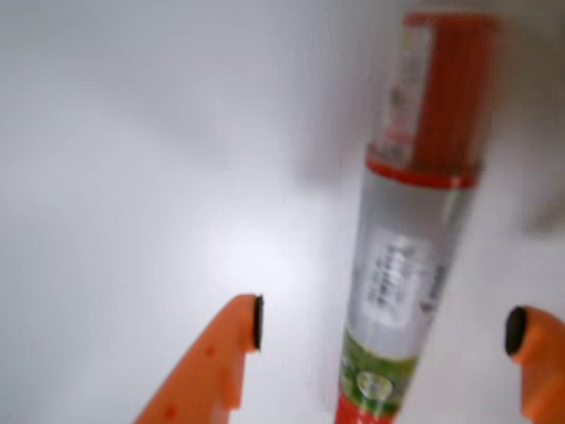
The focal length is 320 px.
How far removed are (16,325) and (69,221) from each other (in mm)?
76

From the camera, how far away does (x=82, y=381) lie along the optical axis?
0.15 metres

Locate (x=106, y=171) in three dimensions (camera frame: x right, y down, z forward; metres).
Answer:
(-0.054, -0.012, 0.101)

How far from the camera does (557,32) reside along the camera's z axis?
0.06 meters

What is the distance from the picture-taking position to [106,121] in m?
0.10

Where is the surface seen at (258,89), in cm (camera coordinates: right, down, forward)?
(-0.6, -3.0, 8.0)

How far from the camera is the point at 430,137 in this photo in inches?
2.25

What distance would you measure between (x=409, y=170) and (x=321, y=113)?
0.095ft

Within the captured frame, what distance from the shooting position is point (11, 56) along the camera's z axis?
0.10 metres

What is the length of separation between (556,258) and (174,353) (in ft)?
0.42

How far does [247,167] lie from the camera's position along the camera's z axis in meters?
0.09

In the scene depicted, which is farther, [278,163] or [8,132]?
[8,132]

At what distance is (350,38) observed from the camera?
7.1 cm

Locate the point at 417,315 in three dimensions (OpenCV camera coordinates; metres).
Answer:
(0.030, 0.023, 0.069)

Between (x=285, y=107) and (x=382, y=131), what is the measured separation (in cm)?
2.7

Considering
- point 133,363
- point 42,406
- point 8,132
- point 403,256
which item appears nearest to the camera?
point 403,256

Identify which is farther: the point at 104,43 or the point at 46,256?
the point at 46,256

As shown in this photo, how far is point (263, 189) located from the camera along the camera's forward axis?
8.9cm

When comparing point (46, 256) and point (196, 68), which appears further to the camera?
point (46, 256)

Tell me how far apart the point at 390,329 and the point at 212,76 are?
74 millimetres

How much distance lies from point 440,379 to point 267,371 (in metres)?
0.06

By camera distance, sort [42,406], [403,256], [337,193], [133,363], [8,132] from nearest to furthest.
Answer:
[403,256], [337,193], [8,132], [133,363], [42,406]

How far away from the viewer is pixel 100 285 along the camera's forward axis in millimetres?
122
